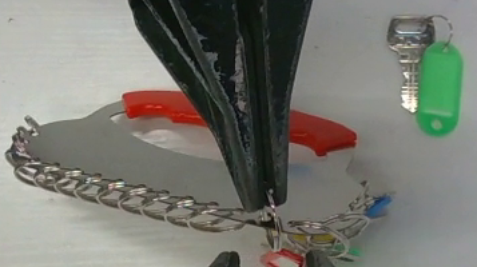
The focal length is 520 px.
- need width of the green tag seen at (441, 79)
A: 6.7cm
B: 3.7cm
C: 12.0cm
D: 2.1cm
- D
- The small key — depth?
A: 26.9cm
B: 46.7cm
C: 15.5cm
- A
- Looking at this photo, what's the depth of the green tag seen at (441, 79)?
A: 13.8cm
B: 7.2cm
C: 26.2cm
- C
